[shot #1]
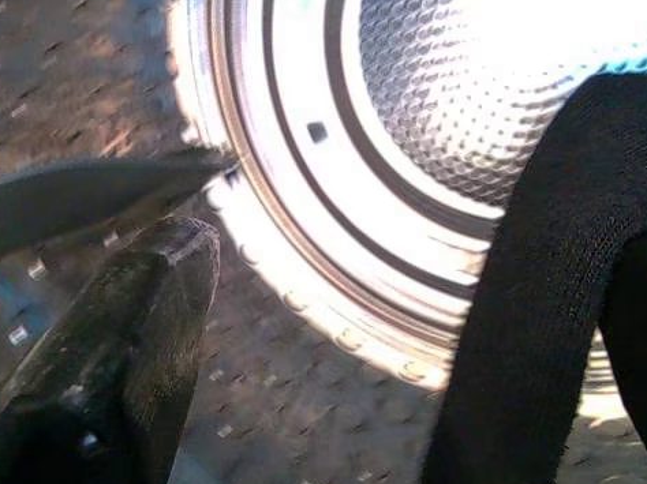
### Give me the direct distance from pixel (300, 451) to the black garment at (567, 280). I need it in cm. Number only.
38.5

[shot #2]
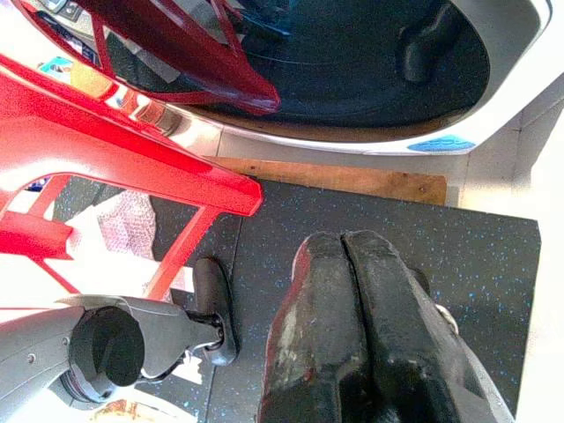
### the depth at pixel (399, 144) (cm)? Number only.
56.4

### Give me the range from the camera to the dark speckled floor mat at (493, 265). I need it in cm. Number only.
56.3

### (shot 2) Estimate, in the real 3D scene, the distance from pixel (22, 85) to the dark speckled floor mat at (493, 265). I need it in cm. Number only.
64.8

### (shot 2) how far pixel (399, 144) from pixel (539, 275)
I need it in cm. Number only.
29.0

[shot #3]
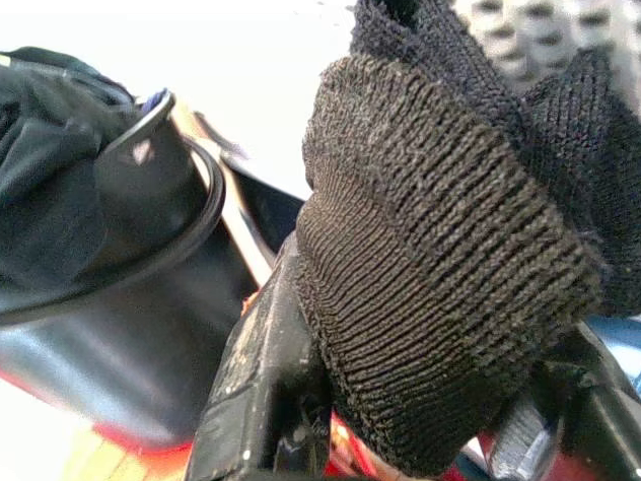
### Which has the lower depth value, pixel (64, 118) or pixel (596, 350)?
pixel (596, 350)

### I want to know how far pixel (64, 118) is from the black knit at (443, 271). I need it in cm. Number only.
27.9

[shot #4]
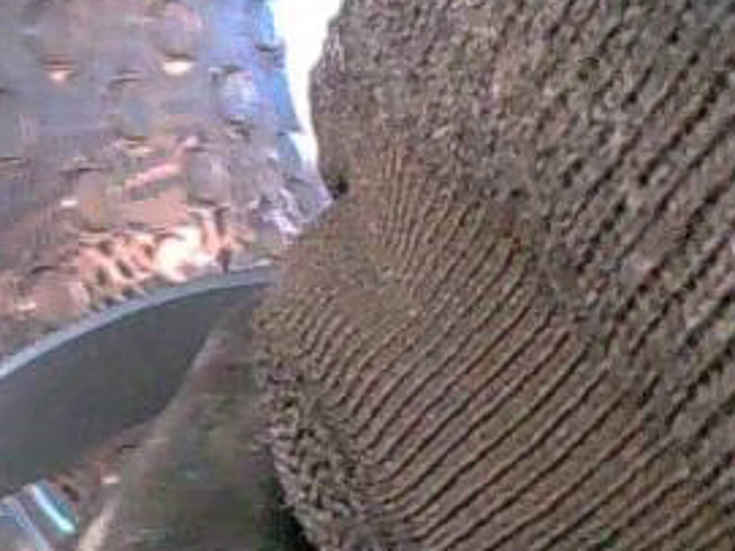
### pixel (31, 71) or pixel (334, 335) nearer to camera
pixel (334, 335)

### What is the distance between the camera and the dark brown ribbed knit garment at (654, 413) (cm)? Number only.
5.6

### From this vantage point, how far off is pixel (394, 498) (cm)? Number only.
6.1

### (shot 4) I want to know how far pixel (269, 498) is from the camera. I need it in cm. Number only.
6.2

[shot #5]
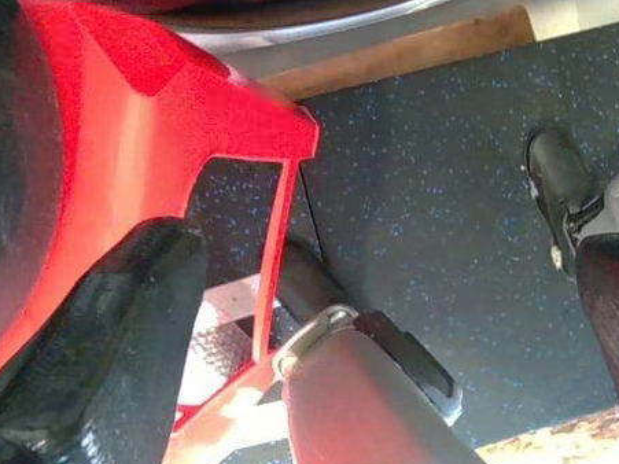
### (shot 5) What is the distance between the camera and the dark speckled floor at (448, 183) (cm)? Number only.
66.6

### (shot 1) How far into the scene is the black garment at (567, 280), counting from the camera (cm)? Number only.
8.3

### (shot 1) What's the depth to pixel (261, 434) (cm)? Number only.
42.8

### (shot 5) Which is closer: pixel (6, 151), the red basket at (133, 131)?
pixel (6, 151)

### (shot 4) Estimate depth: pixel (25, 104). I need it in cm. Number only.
34.6

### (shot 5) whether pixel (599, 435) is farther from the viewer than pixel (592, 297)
yep

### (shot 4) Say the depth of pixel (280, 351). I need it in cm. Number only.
6.5

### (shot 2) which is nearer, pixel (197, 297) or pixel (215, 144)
pixel (197, 297)

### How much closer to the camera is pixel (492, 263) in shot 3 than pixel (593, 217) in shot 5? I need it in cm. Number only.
52.6

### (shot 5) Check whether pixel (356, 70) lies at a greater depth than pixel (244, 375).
yep

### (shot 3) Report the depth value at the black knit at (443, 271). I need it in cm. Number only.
5.5

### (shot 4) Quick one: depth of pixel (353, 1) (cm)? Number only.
6.7

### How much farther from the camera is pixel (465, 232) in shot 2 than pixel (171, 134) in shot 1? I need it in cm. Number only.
9.5

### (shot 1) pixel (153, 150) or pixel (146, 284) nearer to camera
pixel (146, 284)

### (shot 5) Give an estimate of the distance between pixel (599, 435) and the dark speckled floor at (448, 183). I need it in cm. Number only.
42.1

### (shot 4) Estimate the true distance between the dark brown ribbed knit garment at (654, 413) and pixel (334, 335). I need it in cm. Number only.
1.9

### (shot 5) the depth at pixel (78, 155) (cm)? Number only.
22.6

